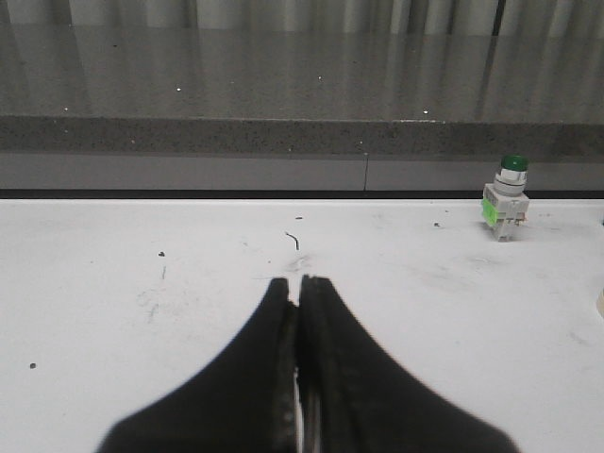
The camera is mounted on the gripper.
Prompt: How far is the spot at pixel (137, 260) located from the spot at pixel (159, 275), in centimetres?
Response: 3.3

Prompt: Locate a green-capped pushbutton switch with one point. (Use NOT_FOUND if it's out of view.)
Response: (508, 198)

